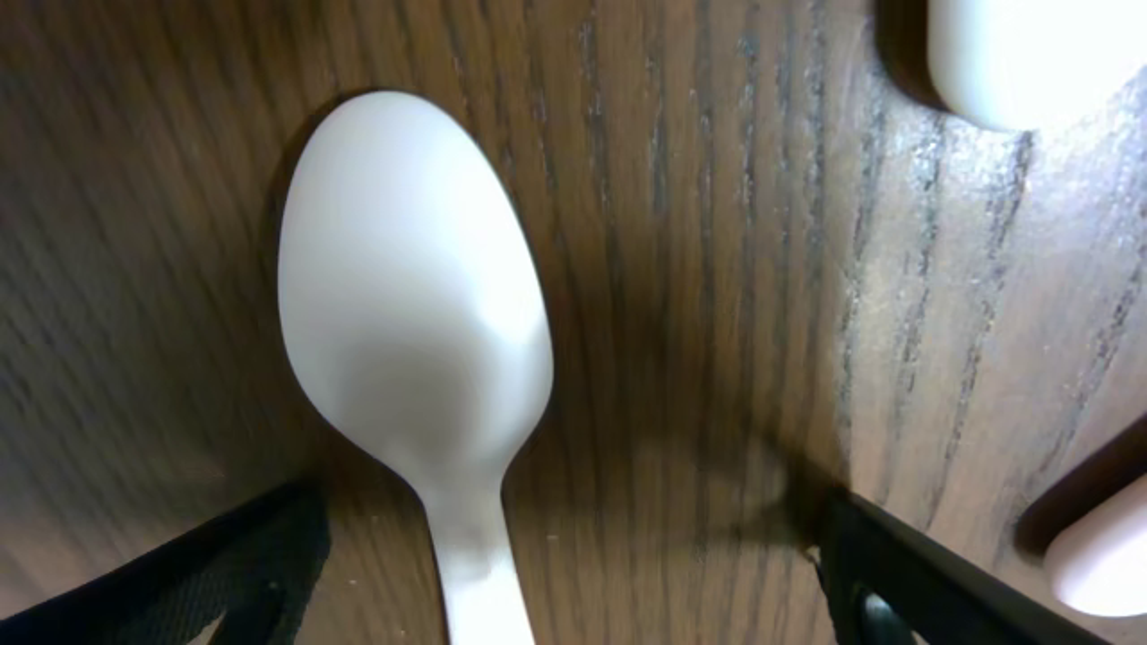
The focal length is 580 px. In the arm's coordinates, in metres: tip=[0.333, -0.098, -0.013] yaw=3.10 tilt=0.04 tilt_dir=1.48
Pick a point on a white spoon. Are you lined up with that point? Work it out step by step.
White spoon: pixel (413, 310)
Going straight down, the gripper lands at: (567, 523)
Offset right in the picture ~ -0.021 m
Offset up in the picture ~ 0.040 m
Picture right, in the arm's axes = (cos(yaw), sin(yaw)) = (cos(3.10), sin(3.10)) = (-0.999, 0.042)
Picture up, in the arm's axes = (-sin(yaw), cos(yaw)) = (-0.042, -0.999)
Move = offset right * picture right + offset up * picture up = -0.021 * (-0.999, 0.042) + 0.040 * (-0.042, -0.999) = (0.019, -0.041) m
Goal = tip + move = (0.333, -0.098) + (0.019, -0.041) = (0.352, -0.139) m
Length of the move = sqrt(0.019**2 + (-0.041)**2) = 0.045 m
Lined up (within 0.02 m)? 0.045 >= 0.02, so no
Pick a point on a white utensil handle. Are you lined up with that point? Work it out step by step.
White utensil handle: pixel (488, 619)
Going straight down, the gripper lands at: (567, 523)
Offset right in the picture ~ -0.015 m
Offset up in the picture ~ -0.025 m
Picture right, in the arm's axes = (cos(yaw), sin(yaw)) = (cos(3.10), sin(3.10)) = (-0.999, 0.042)
Picture up, in the arm's axes = (-sin(yaw), cos(yaw)) = (-0.042, -0.999)
Move = offset right * picture right + offset up * picture up = -0.015 * (-0.999, 0.042) + (-0.025) * (-0.042, -0.999) = (0.016, 0.024) m
Goal = tip + move = (0.333, -0.098) + (0.016, 0.024) = (0.349, -0.074) m
Length of the move = sqrt(0.016**2 + 0.024**2) = 0.029 m
Lined up (within 0.02 m)? 0.029 >= 0.02, so no
